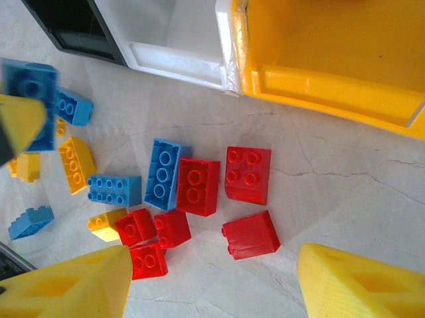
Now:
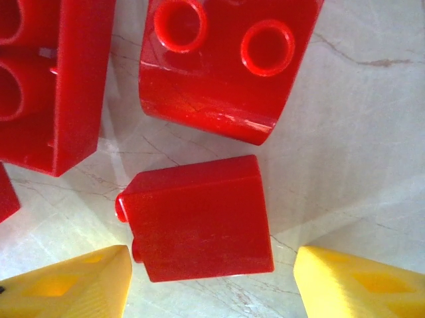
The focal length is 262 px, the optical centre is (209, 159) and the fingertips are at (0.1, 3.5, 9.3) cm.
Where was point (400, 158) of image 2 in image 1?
[320, 205]
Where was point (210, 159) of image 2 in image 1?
[252, 213]
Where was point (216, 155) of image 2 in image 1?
[254, 211]
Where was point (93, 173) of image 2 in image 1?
[215, 222]
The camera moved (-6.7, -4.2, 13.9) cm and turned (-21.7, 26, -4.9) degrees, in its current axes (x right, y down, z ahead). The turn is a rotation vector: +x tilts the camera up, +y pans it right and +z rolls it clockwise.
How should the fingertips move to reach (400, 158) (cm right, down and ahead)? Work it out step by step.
Same point in image 1: (320, 205)
Lens distortion: small
With the camera's turn undone = (320, 205) rotated by (21.7, -26, 4.9) degrees = (194, 107)
Parallax in x = 194 - 400 = -206 px
Pixels from centre = 194 - 209 = -15 px
Depth = (focal length * move right - pixels from centre * move ahead) / parallax = (262 * (-6.7) - (-15) * 13.9) / (-206) = (-1755.4 - (-208.5)) / (-206) = -1546.9 / (-206) = 7.5 cm
Right of the camera = (x - centre x) * depth / focal length = (400 - 209) * 7.5 / 262 = 5.5 cm
Down from the camera = (y - centre y) * depth / focal length = (158 - 159) * 7.5 / 262 = 0.0 cm
Offset = (right, down, depth) - fingertips = (5.5, 0.0, 7.5) - (0.1, 3.5, 9.3) = (5.4, -3.5, -1.8) cm
Would the fingertips close on that exact spot? no
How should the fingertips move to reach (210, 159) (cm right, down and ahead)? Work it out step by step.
Same point in image 1: (252, 213)
Lens distortion: small
With the camera's turn undone = (252, 213) rotated by (21.7, -26, 4.9) degrees = (129, 109)
Parallax in x = 129 - 210 = -81 px
Pixels from centre = 129 - 209 = -80 px
Depth = (focal length * move right - pixels from centre * move ahead) / parallax = (262 * (-6.7) - (-80) * 13.9) / (-81) = (-1755.4 - (-1112)) / (-81) = -643.4 / (-81) = 7.9 cm
Right of the camera = (x - centre x) * depth / focal length = (210 - 209) * 7.9 / 262 = 0.0 cm
Down from the camera = (y - centre y) * depth / focal length = (159 - 159) * 7.9 / 262 = 0.0 cm
Offset = (right, down, depth) - fingertips = (0.0, 0.0, 7.9) - (0.1, 3.5, 9.3) = (-0.1, -3.5, -1.4) cm
Would the fingertips close on that exact spot? no
